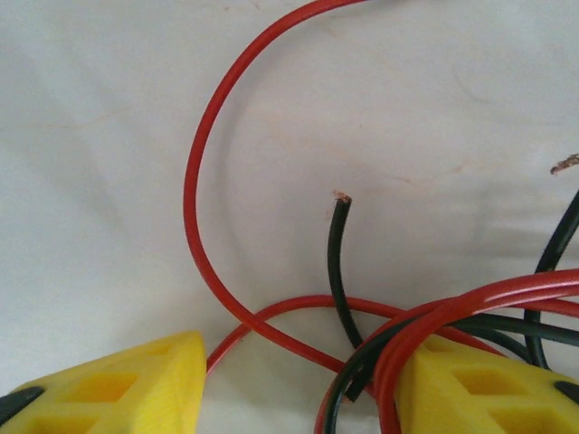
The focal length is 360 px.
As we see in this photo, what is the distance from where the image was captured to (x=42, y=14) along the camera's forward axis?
10.5cm

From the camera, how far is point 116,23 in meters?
0.103

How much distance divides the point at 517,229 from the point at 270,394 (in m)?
0.082

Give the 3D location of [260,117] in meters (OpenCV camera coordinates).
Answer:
(-0.008, -0.028, 0.100)

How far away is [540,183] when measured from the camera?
0.093 m

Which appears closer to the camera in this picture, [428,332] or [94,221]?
[428,332]

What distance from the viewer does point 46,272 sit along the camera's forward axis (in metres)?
0.109

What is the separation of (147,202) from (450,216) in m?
0.086

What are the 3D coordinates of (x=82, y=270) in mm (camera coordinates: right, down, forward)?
(-63, 17, 107)

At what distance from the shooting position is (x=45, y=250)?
109 millimetres

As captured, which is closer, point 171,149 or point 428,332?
point 428,332

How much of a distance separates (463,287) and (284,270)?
0.161 ft

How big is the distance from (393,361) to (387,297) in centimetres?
2.2

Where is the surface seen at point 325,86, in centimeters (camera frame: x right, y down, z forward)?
(1.0, -3.6, 9.7)

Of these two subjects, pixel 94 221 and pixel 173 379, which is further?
pixel 94 221

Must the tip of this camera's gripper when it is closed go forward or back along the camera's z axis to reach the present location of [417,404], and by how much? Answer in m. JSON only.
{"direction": "back", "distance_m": 0.019}

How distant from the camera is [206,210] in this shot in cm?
10.2

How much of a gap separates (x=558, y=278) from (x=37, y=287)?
138 millimetres

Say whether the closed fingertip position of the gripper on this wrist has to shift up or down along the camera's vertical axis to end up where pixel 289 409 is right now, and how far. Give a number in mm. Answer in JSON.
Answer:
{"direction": "down", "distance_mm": 21}

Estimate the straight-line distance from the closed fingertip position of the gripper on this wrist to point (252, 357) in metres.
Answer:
0.017

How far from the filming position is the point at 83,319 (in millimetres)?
108

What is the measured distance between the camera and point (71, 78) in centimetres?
10.5

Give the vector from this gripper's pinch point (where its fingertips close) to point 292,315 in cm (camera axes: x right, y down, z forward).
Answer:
(-0.1, -0.7, 0.8)

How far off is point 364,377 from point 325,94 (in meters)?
0.076

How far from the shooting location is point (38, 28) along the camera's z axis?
0.346 ft
